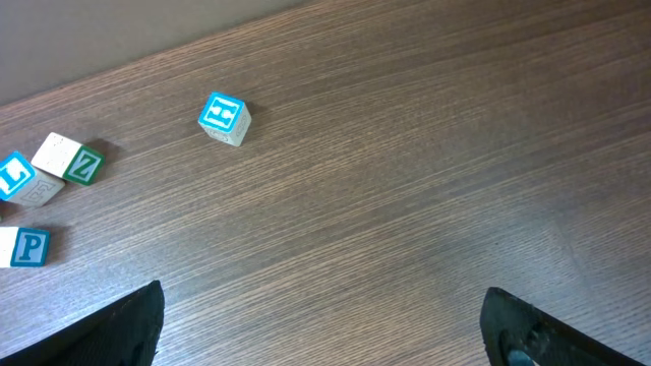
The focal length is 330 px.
A crop window is centered on the plain pale wooden cube at (64,158). To re-center it on the blue-faced cube at (225,118), which way should it slide, right or left?
Answer: right
Scanning the image column by column from right to left, which do you reach first, the blue-faced cube at (225,118) or the plain pale wooden cube at (64,158)?
Answer: the blue-faced cube
